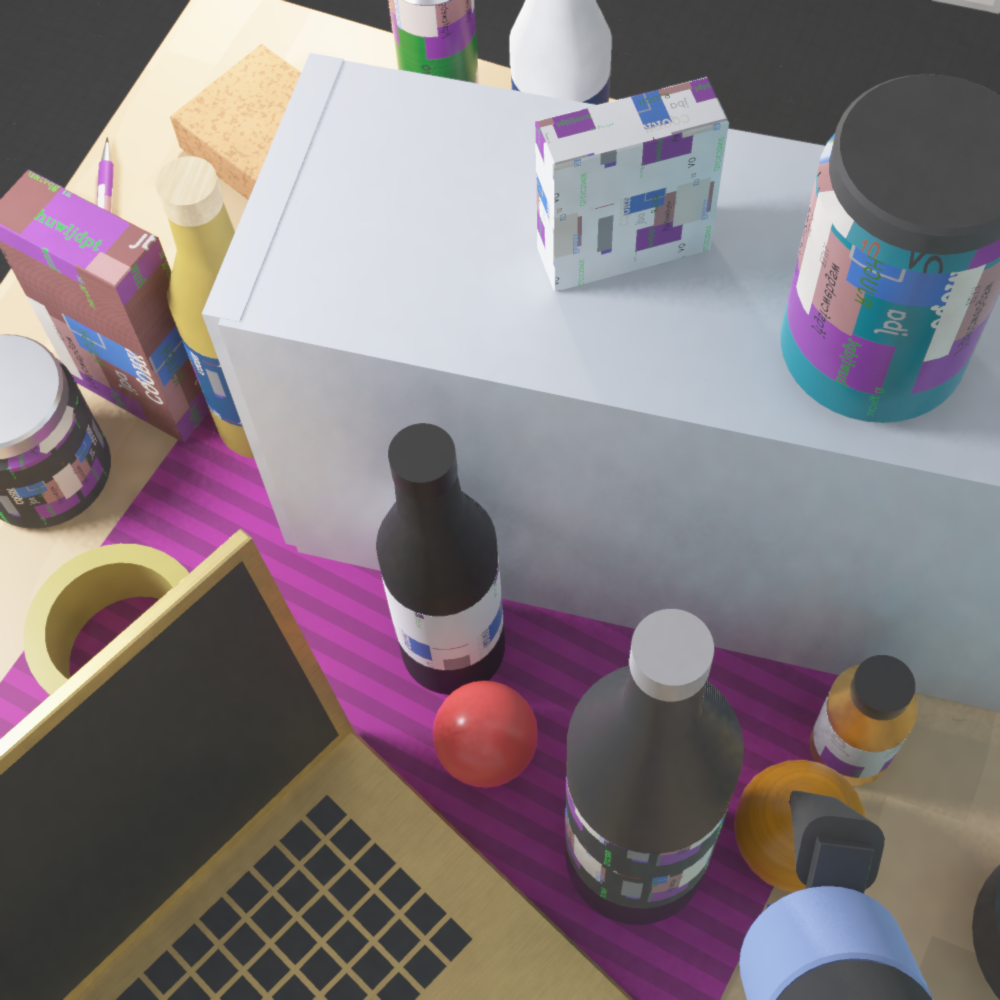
[request] What distance separates the box @ [102, 302] from the camera in mm?
[reply] 837
[request] Based on this photo, what's the distance between the bottle @ [650, 774] and the box @ [102, 302] in mm?
[reply] 408
[request] Which sits closer to the camera, the surface at [830, 638] or the bottle @ [650, 774], in this frame?
[reply] bottle @ [650, 774]
